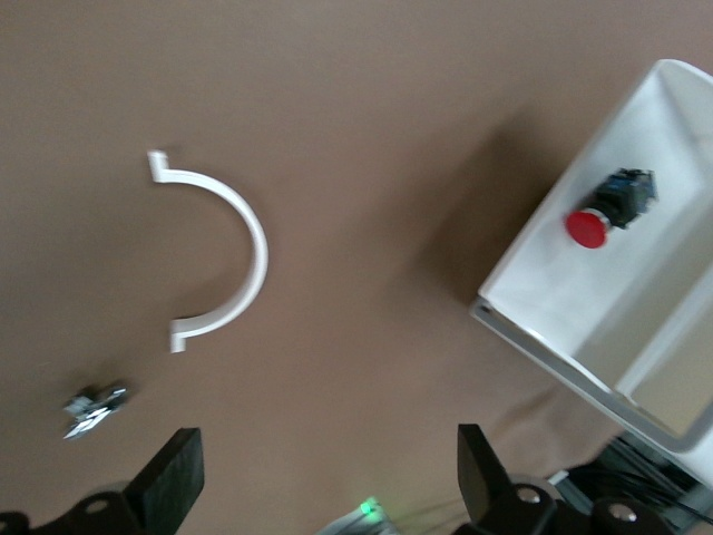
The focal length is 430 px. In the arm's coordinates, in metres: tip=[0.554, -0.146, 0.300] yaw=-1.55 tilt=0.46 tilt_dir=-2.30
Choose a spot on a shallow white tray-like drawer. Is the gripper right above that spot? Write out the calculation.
Shallow white tray-like drawer: pixel (615, 318)
Where the gripper would land: (243, 225)
Gap right in the image ≈ 0.343 m
Gap up in the image ≈ -0.096 m
Image right, in the arm's axes = (cos(yaw), sin(yaw)) = (cos(-1.55), sin(-1.55)) = (0.021, -1.000)
Image up, in the arm's axes = (-sin(yaw), cos(yaw)) = (1.000, 0.021)
Move = gap right × image right + gap up × image up = 0.343 × (0.021, -1.000) + (-0.096) × (1.000, 0.021) = (-0.089, -0.345) m
New position = tip + move = (0.554, -0.146) + (-0.089, -0.345) = (0.465, -0.491) m
Distance to move = √((-0.089)² + (-0.345)²) = 0.356 m
Lined up (within 0.02 m)? 0.356 ≥ 0.02, so no
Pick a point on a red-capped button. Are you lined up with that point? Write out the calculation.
Red-capped button: pixel (585, 225)
Where the gripper would land: (243, 225)
Gap right in the image ≈ 0.286 m
Gap up in the image ≈ 0.006 m
Image right, in the arm's axes = (cos(yaw), sin(yaw)) = (cos(-1.55), sin(-1.55)) = (0.021, -1.000)
Image up, in the arm's axes = (-sin(yaw), cos(yaw)) = (1.000, 0.021)
Move = gap right × image right + gap up × image up = 0.286 × (0.021, -1.000) + 0.006 × (1.000, 0.021) = (0.012, -0.286) m
New position = tip + move = (0.554, -0.146) + (0.012, -0.286) = (0.566, -0.432) m
Distance to move = √(0.012² + (-0.286)²) = 0.286 m
Lined up (within 0.02 m)? 0.286 ≥ 0.02, so no
